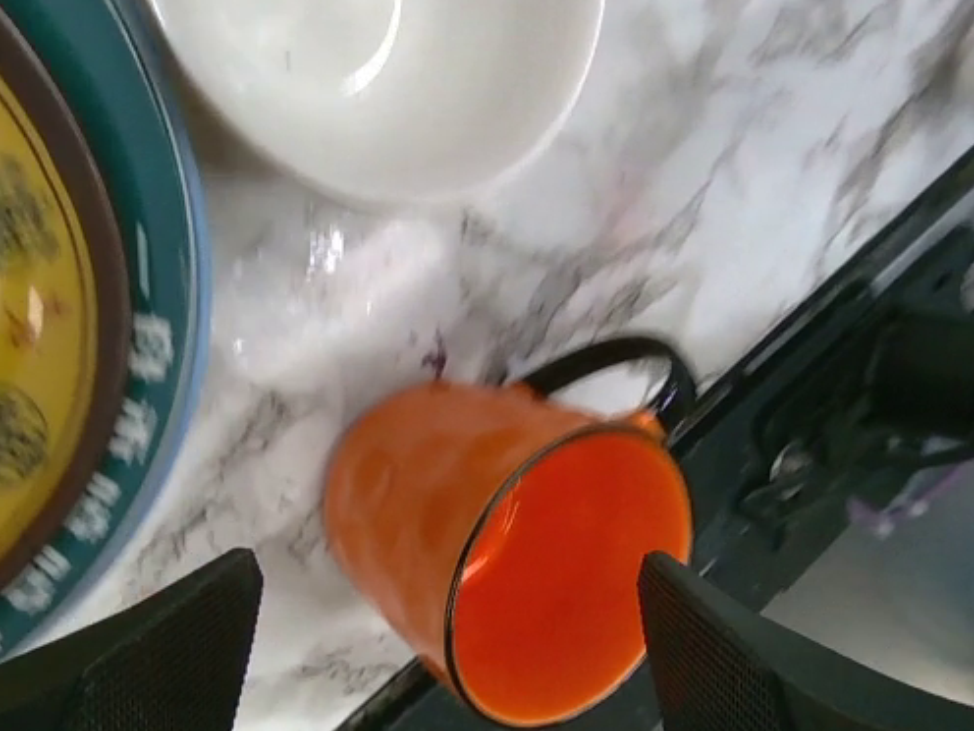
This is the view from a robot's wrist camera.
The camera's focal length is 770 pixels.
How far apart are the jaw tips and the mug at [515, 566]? roughly 123 mm
